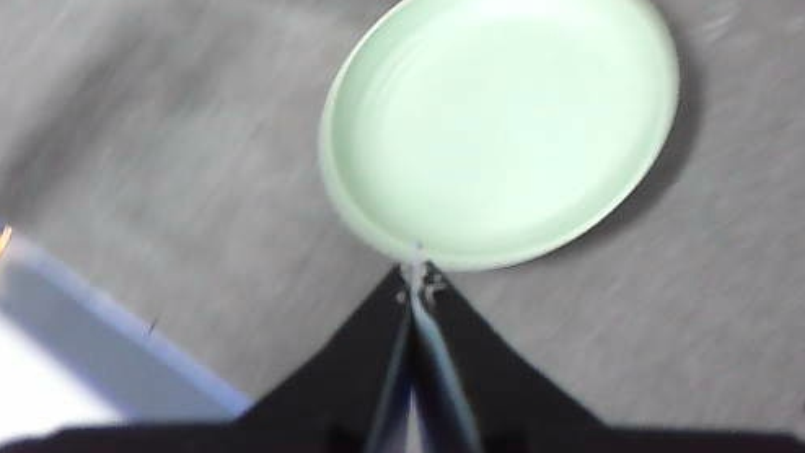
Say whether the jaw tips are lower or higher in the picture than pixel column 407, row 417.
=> higher
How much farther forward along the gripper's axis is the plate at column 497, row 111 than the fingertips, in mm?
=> 283
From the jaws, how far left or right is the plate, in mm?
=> right: 48
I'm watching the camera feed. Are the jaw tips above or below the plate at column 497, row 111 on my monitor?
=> below
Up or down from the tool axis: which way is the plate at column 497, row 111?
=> down
